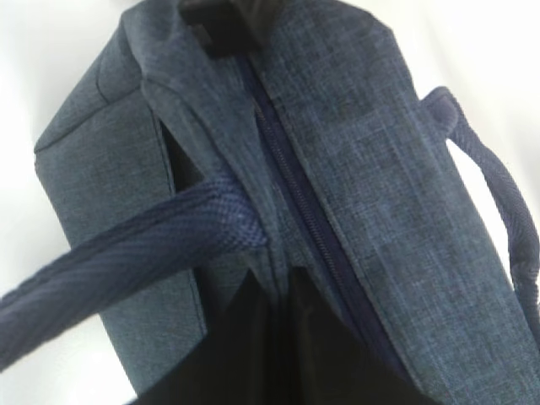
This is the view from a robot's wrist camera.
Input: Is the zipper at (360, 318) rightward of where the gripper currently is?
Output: yes
